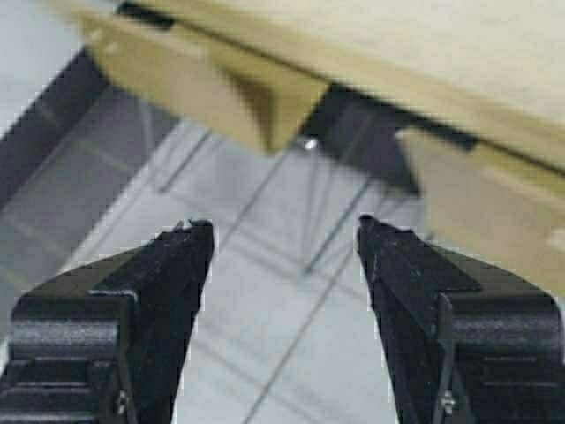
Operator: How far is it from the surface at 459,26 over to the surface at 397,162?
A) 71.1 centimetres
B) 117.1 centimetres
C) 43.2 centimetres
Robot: A
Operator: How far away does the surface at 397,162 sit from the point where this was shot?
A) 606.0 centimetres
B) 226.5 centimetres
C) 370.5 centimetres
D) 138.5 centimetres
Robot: D
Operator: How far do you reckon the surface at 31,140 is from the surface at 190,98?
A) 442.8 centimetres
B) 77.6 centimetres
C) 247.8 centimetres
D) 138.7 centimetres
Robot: B
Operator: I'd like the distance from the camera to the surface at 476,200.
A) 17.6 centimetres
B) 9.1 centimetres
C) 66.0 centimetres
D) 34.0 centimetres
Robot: C
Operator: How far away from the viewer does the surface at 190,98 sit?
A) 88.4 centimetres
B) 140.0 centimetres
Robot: A
